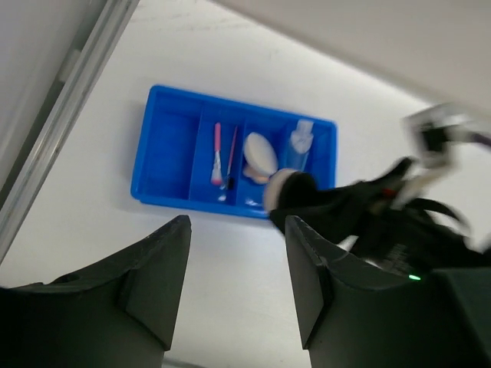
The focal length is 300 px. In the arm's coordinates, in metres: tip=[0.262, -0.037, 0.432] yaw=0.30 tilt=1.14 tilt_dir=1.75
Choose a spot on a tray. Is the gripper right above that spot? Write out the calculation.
Tray: at (174, 155)
Where the gripper would land: (189, 249)
Error right in the image ~ -0.035 m
Error up in the image ~ 0.176 m
Image right, in the arm's axes = (cos(yaw), sin(yaw)) = (cos(0.30), sin(0.30)) = (0.955, 0.296)
Image up, in the arm's axes = (-sin(yaw), cos(yaw)) = (-0.296, 0.955)
Move = error right * image right + error up * image up = -0.035 * (0.955, 0.296) + 0.176 * (-0.296, 0.955) = (-0.086, 0.158) m
New position = tip + move = (0.262, -0.037) + (-0.086, 0.158) = (0.176, 0.121) m
Length of the move = sqrt((-0.086)**2 + 0.158**2) = 0.180 m
Lined up (within 0.02 m)? 0.180 >= 0.02, so no
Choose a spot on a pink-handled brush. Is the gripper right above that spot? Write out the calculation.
Pink-handled brush: at (217, 179)
Where the gripper would land: (189, 249)
Error right in the image ~ 0.047 m
Error up in the image ~ 0.131 m
Image right, in the arm's axes = (cos(yaw), sin(yaw)) = (cos(0.30), sin(0.30)) = (0.955, 0.296)
Image up, in the arm's axes = (-sin(yaw), cos(yaw)) = (-0.296, 0.955)
Move = error right * image right + error up * image up = 0.047 * (0.955, 0.296) + 0.131 * (-0.296, 0.955) = (0.006, 0.139) m
New position = tip + move = (0.262, -0.037) + (0.006, 0.139) = (0.268, 0.102) m
Length of the move = sqrt(0.006**2 + 0.139**2) = 0.139 m
Lined up (within 0.02 m)? 0.139 >= 0.02, so no
